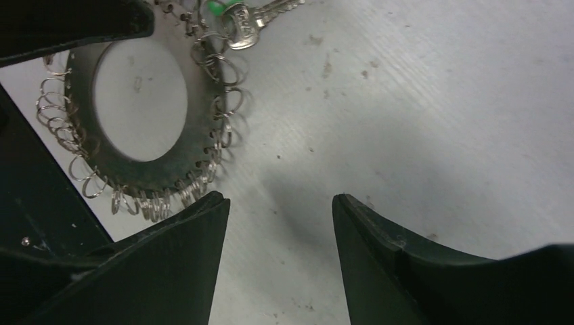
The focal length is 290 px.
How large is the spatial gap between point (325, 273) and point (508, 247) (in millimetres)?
96

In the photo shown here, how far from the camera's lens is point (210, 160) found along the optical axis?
19.3 centimetres

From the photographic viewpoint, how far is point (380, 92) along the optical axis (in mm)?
154

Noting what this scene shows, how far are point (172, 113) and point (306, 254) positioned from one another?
0.418 feet

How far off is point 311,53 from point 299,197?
0.083 meters

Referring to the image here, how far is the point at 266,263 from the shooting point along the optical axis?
19.1cm

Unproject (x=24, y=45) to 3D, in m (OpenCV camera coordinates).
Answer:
(-0.094, -0.042, 0.105)

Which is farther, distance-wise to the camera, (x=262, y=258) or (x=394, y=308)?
(x=262, y=258)

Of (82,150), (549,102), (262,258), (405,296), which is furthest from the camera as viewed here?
(82,150)

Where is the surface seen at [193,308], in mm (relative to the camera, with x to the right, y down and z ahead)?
(-30, 49, 97)

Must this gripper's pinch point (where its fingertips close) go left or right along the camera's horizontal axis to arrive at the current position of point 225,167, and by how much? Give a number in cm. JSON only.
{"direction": "left", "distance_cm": 3.5}

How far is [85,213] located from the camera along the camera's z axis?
24.1 centimetres

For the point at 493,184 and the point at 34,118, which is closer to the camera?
the point at 493,184

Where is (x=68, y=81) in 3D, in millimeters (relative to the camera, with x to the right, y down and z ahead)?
(-167, -62, 225)

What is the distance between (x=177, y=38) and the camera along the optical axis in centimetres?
18.8

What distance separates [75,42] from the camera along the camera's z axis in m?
0.116

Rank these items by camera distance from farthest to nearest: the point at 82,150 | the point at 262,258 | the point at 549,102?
the point at 82,150 → the point at 262,258 → the point at 549,102

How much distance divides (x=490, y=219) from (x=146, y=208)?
0.218 meters

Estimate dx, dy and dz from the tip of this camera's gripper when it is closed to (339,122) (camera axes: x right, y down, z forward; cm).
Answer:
(3.3, -4.0, 1.3)

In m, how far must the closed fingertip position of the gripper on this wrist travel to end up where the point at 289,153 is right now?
0.035

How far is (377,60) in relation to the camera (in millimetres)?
152

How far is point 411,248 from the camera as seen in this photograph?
76mm

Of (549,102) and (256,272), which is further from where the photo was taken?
(256,272)

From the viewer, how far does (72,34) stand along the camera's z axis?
0.114 meters

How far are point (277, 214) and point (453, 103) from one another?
0.114m

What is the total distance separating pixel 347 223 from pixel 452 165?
71 millimetres

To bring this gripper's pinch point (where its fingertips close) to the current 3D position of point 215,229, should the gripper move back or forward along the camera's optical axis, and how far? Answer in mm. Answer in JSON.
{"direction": "back", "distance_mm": 24}
